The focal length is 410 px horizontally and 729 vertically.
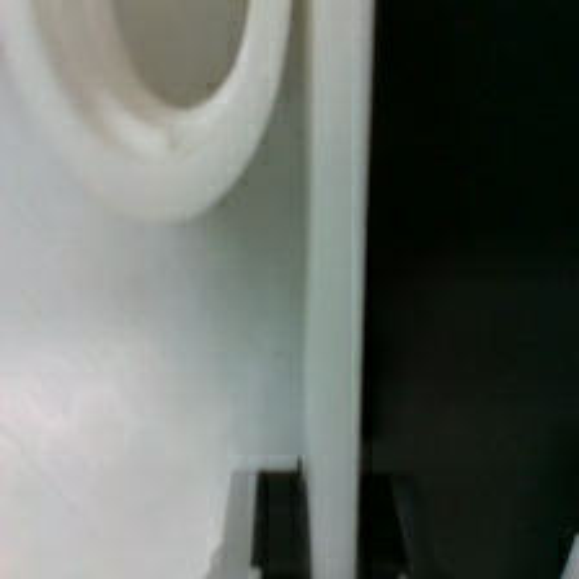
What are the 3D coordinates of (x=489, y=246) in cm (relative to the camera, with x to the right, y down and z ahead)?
(4.1, -0.4, 8.5)

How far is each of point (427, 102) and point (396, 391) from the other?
3.6 cm

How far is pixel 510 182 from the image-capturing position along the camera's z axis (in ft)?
0.27

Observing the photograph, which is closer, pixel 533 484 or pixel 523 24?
pixel 523 24

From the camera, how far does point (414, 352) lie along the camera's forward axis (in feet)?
0.29

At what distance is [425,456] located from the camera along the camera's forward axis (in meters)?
0.10

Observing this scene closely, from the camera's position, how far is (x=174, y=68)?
91 millimetres

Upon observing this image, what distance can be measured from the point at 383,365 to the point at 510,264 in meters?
0.03

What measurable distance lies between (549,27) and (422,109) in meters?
0.02

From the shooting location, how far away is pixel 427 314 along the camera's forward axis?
88 mm

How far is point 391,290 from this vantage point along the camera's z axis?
0.09 metres

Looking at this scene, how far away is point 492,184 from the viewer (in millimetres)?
83

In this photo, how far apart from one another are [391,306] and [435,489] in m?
0.03

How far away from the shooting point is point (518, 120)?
0.08 metres

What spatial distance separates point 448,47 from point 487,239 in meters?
0.02

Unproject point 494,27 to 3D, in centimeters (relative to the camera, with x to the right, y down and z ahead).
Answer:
(3.7, -2.7, 7.6)

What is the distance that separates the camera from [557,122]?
0.08m

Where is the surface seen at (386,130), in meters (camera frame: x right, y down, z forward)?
(0.018, -0.017, 0.080)
